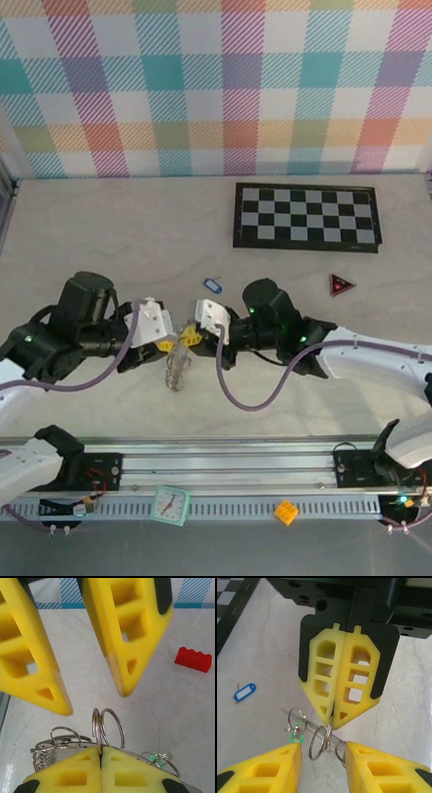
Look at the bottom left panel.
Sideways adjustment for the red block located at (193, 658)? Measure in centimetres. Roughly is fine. That's 18 centimeters to the right.
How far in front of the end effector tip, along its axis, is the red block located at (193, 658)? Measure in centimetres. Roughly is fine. Approximately 30 centimeters.
